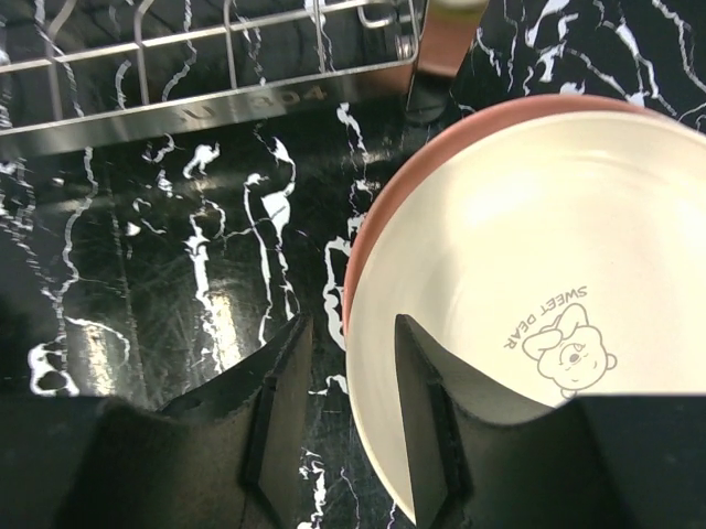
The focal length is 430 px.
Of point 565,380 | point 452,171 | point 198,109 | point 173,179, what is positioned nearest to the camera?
point 198,109

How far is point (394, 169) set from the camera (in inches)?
8.76

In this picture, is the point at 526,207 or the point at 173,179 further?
the point at 173,179

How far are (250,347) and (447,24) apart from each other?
6.88 inches

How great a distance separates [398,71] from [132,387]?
0.689 ft

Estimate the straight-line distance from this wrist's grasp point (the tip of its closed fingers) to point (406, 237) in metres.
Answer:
0.057

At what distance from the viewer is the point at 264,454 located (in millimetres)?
77

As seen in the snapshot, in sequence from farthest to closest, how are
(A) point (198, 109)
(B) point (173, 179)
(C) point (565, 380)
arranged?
1. (B) point (173, 179)
2. (C) point (565, 380)
3. (A) point (198, 109)

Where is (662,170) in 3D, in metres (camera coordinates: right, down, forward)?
(0.133, -0.043, 0.187)

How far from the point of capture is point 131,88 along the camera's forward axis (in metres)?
0.228

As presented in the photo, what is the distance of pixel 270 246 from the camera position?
0.747 feet

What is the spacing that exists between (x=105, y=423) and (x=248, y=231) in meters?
0.199

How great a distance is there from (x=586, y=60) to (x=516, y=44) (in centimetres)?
3.6

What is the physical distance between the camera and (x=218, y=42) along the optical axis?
0.224 meters

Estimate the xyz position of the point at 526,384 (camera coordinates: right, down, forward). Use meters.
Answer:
(0.082, 0.055, 0.207)

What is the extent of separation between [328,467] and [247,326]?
8.7 centimetres

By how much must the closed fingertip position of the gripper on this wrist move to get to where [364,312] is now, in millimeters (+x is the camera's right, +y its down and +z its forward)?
(5, -1, 39)

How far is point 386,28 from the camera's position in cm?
22.0

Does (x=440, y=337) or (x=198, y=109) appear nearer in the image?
(x=198, y=109)

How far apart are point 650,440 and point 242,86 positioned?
23.5 cm

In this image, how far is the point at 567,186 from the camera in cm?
19.3

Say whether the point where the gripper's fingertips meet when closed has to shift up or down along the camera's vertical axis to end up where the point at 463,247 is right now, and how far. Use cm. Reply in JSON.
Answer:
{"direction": "up", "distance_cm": 2.9}

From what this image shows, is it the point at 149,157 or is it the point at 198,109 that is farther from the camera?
the point at 149,157

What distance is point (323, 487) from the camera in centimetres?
23.2

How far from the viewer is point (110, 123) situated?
0.164 meters

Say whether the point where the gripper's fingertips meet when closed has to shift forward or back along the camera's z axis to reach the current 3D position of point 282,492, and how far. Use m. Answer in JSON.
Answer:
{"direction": "back", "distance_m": 0.055}

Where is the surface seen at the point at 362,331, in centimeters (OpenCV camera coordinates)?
(0.2, 2.7, 19.1)
